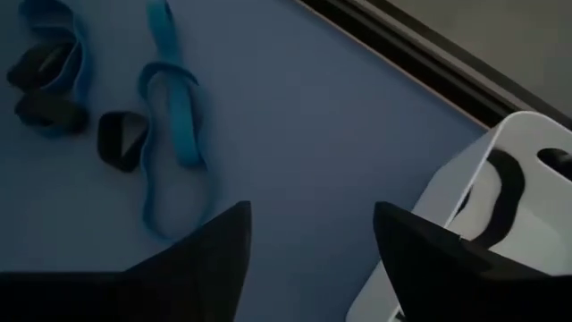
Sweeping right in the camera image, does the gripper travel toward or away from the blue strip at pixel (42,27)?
Away from
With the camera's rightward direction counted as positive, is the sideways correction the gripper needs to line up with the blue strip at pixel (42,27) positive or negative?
Negative
